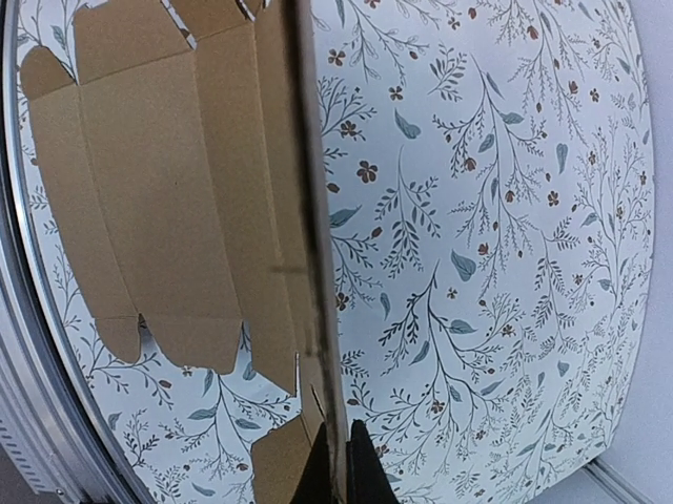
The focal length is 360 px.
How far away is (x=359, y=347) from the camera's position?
300 mm

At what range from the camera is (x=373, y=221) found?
0.280m

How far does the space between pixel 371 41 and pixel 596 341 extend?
1.468 feet

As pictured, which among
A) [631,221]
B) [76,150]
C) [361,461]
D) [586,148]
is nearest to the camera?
[361,461]

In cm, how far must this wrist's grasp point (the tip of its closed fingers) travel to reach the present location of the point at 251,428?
24.4

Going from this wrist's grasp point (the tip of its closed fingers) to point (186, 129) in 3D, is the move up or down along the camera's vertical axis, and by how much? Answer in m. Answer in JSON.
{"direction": "up", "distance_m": 0.124}

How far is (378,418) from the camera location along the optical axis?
1.055 ft

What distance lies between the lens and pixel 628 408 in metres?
0.439

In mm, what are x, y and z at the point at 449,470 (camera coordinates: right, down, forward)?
(135, 269, 366)

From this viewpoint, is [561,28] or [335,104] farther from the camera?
[561,28]

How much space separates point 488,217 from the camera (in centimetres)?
30.3

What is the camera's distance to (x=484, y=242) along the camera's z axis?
30.7 centimetres

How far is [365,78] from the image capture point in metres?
0.256

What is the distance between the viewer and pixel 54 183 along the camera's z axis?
198mm

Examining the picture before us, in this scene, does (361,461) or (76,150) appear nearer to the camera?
(361,461)

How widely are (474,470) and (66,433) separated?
474 millimetres

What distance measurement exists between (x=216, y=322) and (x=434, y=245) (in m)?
0.187

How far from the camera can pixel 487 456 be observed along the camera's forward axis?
14.80 inches

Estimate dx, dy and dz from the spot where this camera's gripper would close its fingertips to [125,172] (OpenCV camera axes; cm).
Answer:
(-13.7, -10.2, 10.5)

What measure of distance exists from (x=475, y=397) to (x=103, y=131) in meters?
0.410

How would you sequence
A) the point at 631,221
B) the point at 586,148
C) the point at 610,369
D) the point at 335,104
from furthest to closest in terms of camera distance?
the point at 610,369 > the point at 631,221 > the point at 586,148 > the point at 335,104

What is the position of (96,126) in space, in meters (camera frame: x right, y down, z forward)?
(-0.154, -0.079, 0.183)

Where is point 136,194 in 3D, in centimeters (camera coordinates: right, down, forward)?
(-13.1, -3.6, 20.5)

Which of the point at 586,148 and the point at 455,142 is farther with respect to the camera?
the point at 586,148

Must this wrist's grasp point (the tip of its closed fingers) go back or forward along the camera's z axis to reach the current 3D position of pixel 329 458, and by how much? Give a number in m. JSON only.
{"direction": "back", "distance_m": 0.022}

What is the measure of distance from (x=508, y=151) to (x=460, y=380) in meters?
0.228

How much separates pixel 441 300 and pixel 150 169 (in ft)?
0.833
